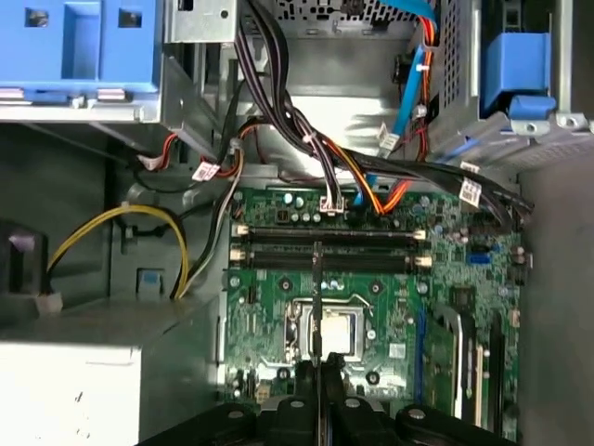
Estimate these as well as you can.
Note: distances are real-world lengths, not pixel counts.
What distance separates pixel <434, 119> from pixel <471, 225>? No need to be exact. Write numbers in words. ten centimetres
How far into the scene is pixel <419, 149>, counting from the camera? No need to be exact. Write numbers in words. twenty-six centimetres
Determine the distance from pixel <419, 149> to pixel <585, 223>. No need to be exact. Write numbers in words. twelve centimetres
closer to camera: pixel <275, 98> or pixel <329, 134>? pixel <275, 98>
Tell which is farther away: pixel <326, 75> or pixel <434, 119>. pixel <326, 75>
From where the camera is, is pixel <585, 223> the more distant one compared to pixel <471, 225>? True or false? false
